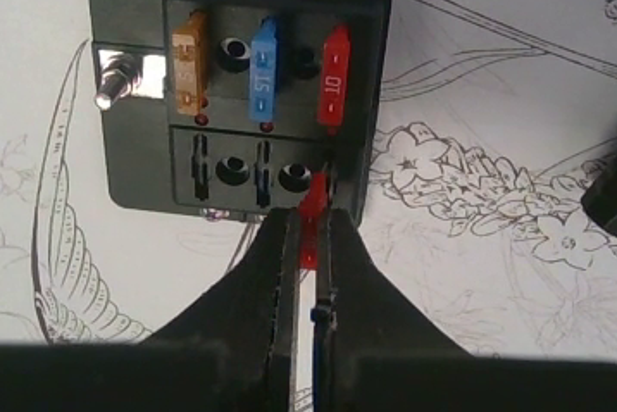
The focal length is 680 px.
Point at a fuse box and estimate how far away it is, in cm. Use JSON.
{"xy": [243, 14], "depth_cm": 14.5}
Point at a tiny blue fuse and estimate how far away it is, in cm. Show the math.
Location: (262, 62)
Edge pixels: (260, 121), (265, 20)
Apparent span = sqrt((265 - 260)**2 + (121 - 20)**2) = 101 px
Actual span ~ 2.3 cm
Distance = focal length * actual span / apparent span = 680 * 2.3 / 101 = 15.5 cm
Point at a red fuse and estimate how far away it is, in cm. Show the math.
Location: (335, 57)
Edge pixels: (330, 128), (339, 27)
Apparent span = sqrt((339 - 330)**2 + (128 - 27)**2) = 101 px
Actual span ~ 2.3 cm
Distance = focal length * actual span / apparent span = 680 * 2.3 / 101 = 15.5 cm
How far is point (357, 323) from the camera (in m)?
0.084
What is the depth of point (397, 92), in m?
0.170
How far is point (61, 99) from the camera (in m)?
0.180
